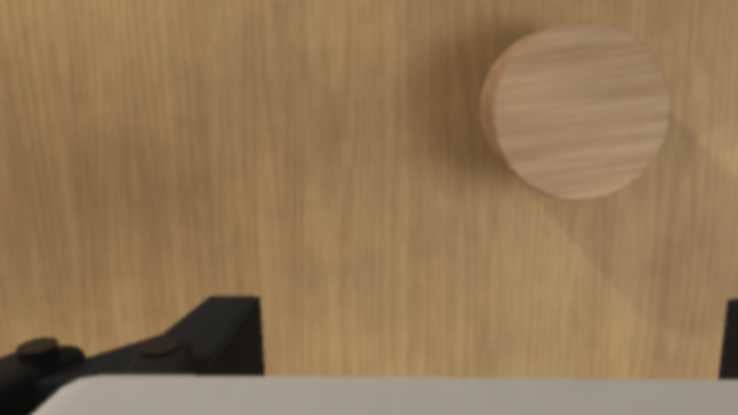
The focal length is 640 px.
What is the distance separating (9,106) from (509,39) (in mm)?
182

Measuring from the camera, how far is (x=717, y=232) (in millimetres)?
233

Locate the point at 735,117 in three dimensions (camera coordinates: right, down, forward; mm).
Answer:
(135, -33, 224)

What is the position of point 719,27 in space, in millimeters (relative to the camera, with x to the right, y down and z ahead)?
(126, -65, 218)

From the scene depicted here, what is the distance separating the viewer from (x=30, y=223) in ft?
0.824

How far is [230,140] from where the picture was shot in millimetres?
239

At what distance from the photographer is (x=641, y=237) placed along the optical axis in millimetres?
236

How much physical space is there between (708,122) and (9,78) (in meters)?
0.254

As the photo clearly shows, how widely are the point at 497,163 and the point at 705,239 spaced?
0.086m

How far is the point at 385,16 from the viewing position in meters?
0.226

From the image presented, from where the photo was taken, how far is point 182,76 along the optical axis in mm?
236

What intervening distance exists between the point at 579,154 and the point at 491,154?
0.045m

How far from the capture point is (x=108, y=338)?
0.850 feet

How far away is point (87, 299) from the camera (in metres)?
0.256

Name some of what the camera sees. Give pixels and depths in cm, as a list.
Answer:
- cylinder (576, 110): 19.0 cm
